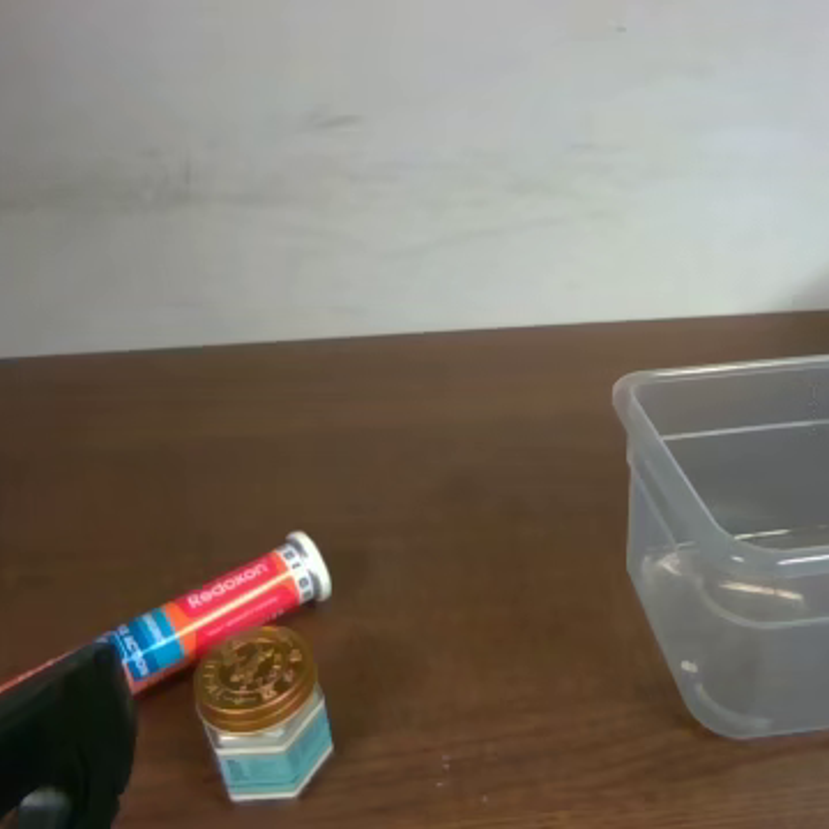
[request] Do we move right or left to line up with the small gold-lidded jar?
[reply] Left.
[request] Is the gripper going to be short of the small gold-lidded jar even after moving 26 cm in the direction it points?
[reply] No.
